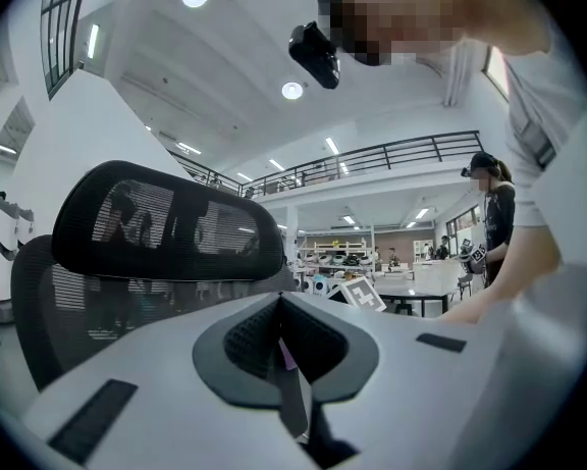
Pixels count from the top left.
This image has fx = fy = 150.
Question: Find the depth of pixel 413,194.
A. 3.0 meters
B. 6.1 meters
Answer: A. 3.0 meters

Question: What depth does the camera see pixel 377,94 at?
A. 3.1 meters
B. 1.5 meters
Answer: A. 3.1 meters

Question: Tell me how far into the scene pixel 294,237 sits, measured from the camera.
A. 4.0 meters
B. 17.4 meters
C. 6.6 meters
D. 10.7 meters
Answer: A. 4.0 meters

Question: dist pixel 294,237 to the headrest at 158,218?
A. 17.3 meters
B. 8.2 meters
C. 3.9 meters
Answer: C. 3.9 meters

